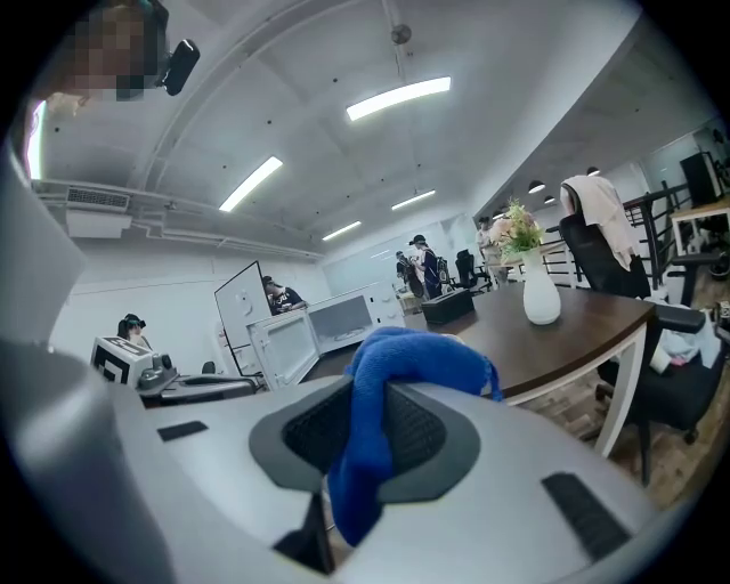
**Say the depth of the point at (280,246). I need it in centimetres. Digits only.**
435

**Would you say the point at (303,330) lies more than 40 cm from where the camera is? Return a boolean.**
True

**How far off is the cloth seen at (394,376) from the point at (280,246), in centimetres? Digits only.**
506

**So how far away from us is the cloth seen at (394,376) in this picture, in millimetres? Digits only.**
95

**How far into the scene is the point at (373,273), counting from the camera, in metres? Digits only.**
5.54

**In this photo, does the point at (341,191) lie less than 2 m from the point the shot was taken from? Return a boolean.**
False

